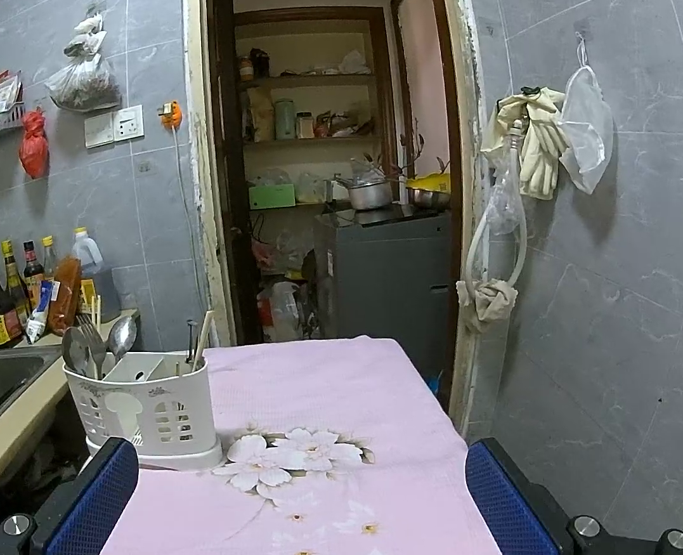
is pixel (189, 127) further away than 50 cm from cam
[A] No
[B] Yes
B

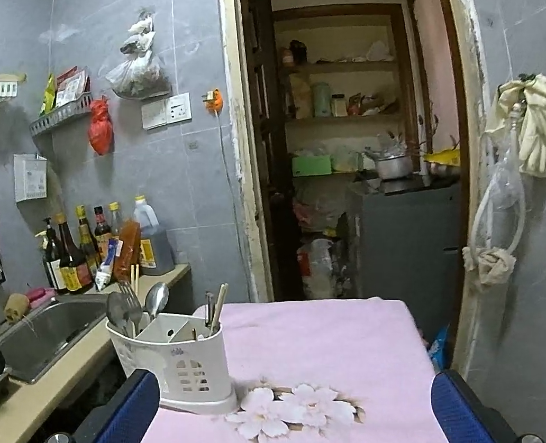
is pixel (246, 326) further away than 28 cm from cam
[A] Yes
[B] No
A

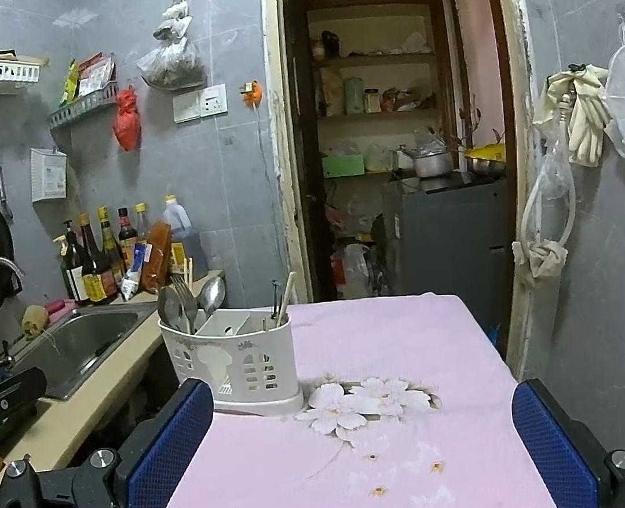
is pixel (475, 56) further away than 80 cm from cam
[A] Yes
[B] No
A

